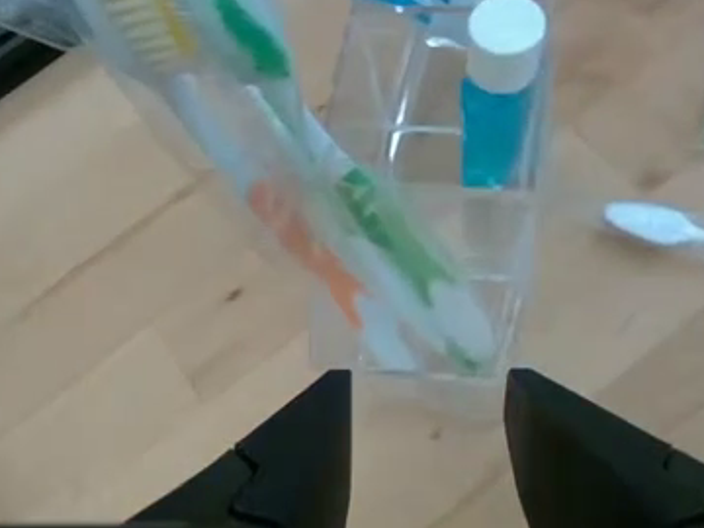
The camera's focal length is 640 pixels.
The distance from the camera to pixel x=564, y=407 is nine centimetres.
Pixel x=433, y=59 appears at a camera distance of thirty centimetres.
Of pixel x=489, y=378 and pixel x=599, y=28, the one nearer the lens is pixel x=489, y=378.
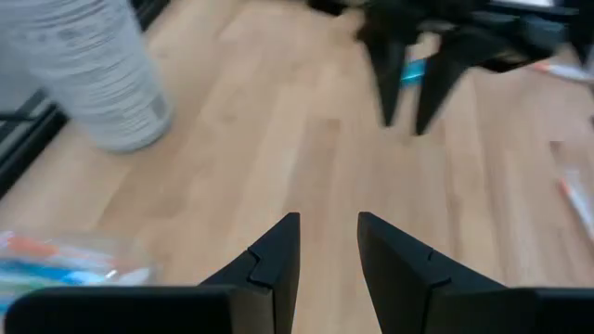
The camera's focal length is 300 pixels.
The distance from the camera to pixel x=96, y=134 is thirty-three centimetres.
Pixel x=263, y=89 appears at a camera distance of forty-three centimetres.
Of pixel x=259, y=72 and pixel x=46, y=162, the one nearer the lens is pixel x=46, y=162.
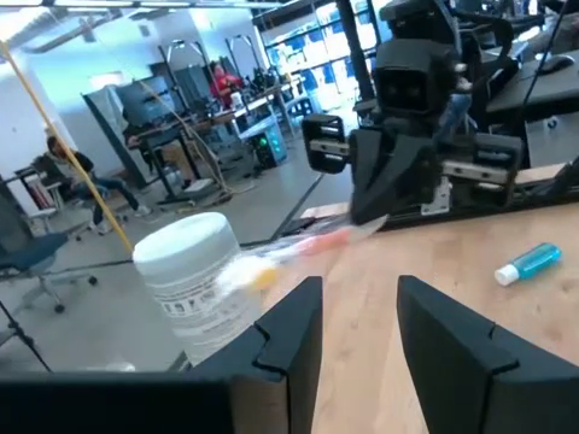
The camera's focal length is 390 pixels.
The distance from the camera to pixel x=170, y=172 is four hundred ninety centimetres.
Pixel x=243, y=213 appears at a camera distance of three hundred eighty-one centimetres.
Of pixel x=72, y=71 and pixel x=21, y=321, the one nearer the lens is pixel x=21, y=321.
